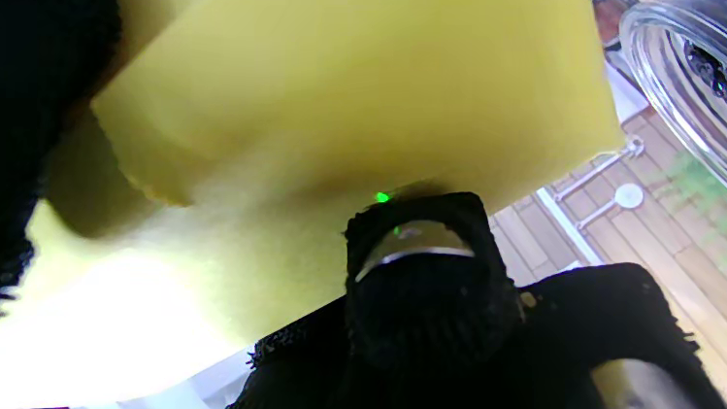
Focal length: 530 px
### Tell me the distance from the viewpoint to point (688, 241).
Depth: 57.7 centimeters.

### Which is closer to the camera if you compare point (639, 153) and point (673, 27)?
Point (673, 27) is closer to the camera.

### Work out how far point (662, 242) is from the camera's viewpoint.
Roughly 58.8 centimeters.

